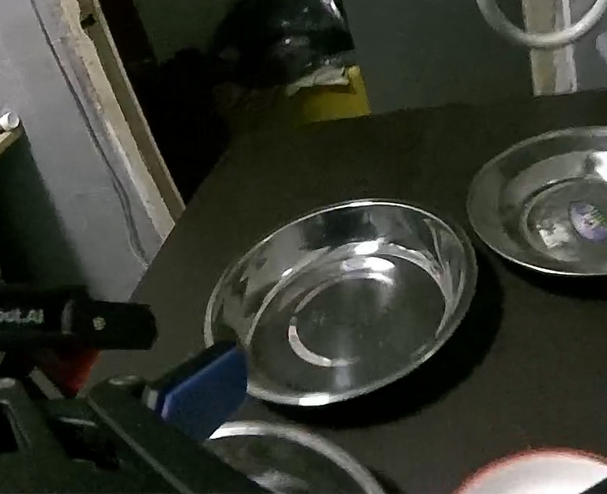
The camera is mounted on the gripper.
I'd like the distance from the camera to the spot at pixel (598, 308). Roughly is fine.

29 cm.

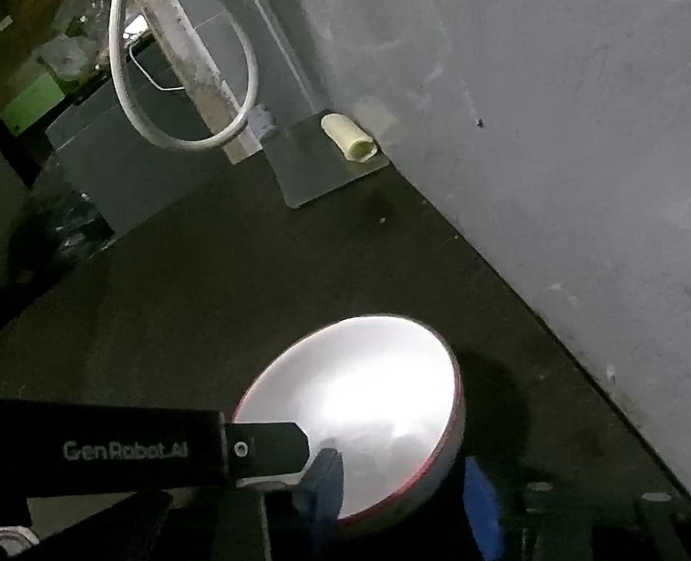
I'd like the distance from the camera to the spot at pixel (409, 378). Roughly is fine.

18 cm.

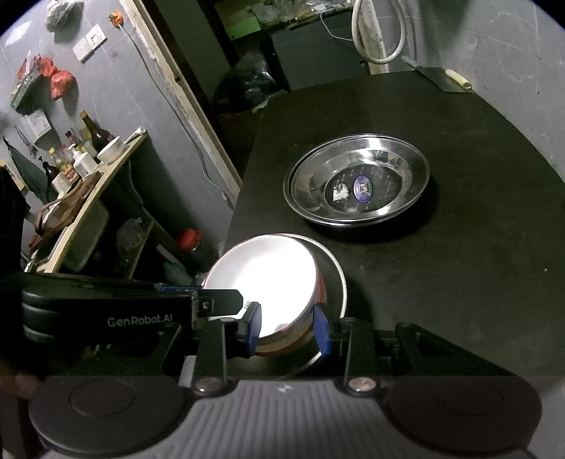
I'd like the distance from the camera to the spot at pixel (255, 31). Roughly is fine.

145 cm.

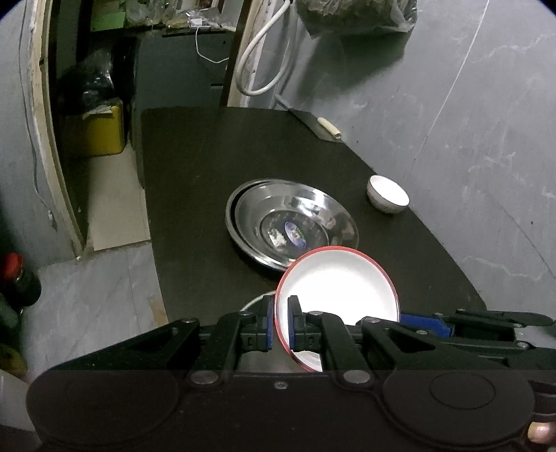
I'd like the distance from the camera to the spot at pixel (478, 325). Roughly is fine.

14 cm.

